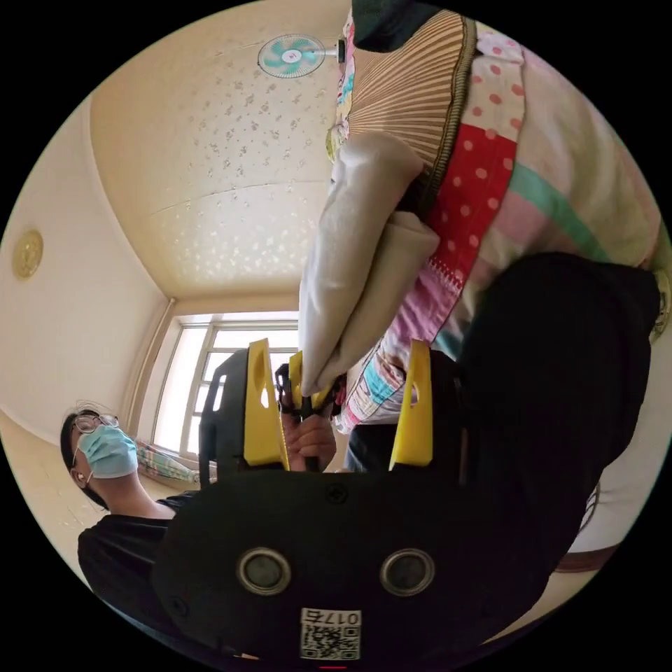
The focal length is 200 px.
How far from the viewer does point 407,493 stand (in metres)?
0.043

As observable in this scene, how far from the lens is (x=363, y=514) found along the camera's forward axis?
0.130ft

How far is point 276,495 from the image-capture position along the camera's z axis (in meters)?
0.043

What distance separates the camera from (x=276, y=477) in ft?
0.155

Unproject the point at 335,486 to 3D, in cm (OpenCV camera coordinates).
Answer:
(0.0, 4.0, 4.7)

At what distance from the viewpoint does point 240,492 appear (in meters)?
0.043

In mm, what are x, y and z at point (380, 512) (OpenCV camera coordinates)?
(12, 45, 40)

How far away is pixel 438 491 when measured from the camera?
43 millimetres

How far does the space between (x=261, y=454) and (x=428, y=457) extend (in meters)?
0.059

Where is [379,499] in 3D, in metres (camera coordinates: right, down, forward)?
(0.012, 0.043, 0.043)

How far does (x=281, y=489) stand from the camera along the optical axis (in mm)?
45

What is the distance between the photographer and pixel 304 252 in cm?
211.4

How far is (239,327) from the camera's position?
2753mm

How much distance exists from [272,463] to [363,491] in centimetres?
3.2
